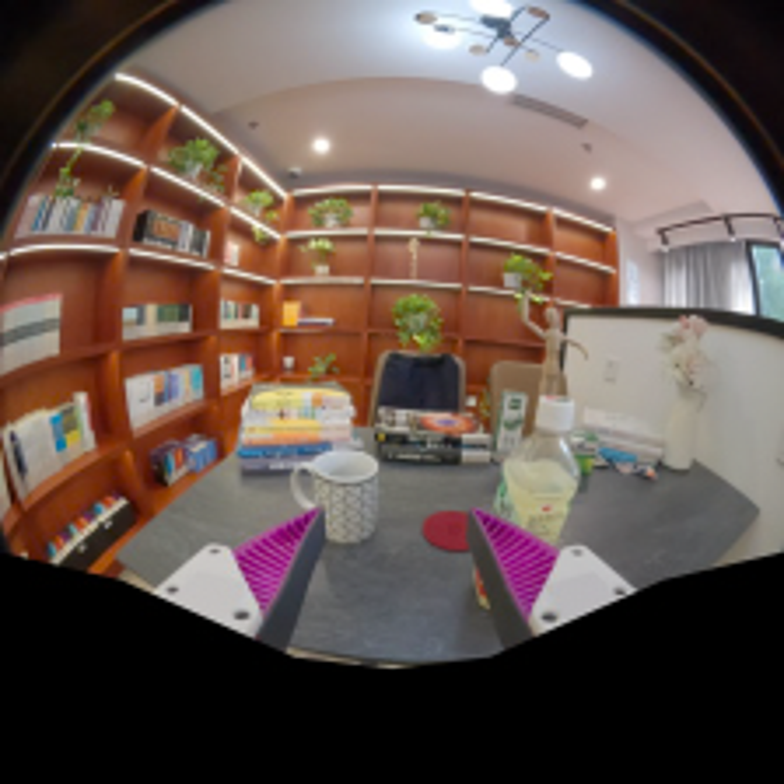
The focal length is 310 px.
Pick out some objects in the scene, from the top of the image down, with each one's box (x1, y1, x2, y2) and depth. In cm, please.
green potted plant: [308, 196, 354, 228]; 231.5 cm
green potted plant: [416, 203, 452, 231]; 230.0 cm
green potted plant: [301, 238, 336, 276]; 243.5 cm
green potted plant: [504, 252, 553, 301]; 227.4 cm
green potted plant: [392, 294, 444, 354]; 241.2 cm
wooden mannequin figure: [522, 294, 588, 396]; 58.9 cm
office chair: [368, 350, 466, 427]; 129.6 cm
green potted plant: [308, 354, 340, 382]; 269.8 cm
office chair: [490, 360, 567, 434]; 126.8 cm
clear plastic bottle: [494, 396, 581, 546]; 19.9 cm
white patterned mug: [290, 452, 378, 542]; 31.9 cm
red round coaster: [424, 511, 469, 553]; 37.4 cm

